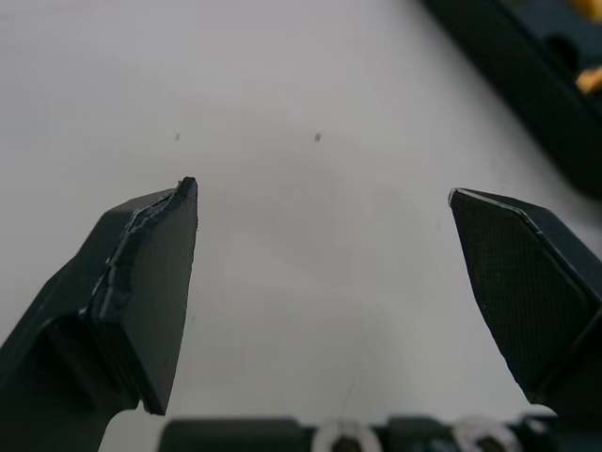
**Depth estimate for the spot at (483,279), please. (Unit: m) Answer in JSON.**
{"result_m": 0.083}

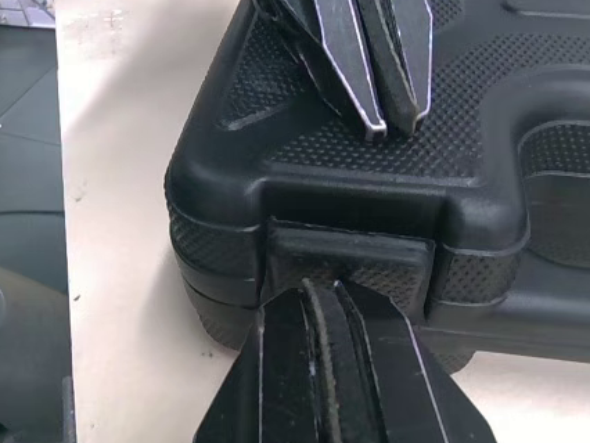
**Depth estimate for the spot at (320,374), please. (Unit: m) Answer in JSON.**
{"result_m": 0.065}

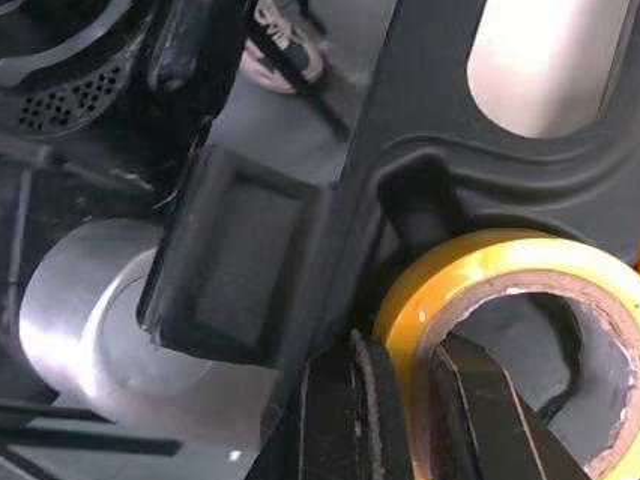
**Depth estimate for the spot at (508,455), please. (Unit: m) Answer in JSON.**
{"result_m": 0.064}

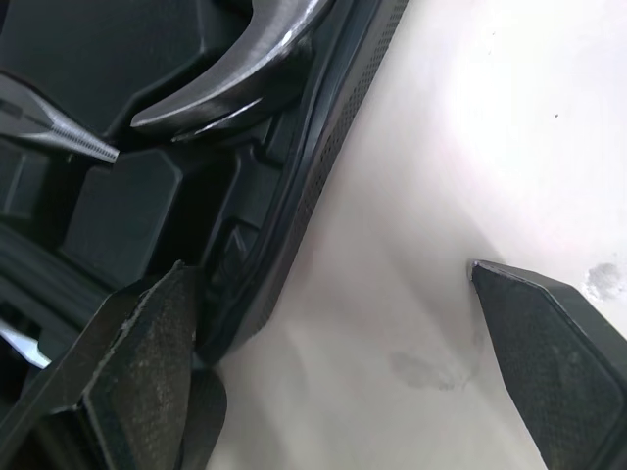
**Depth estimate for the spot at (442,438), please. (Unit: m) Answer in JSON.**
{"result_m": 0.097}

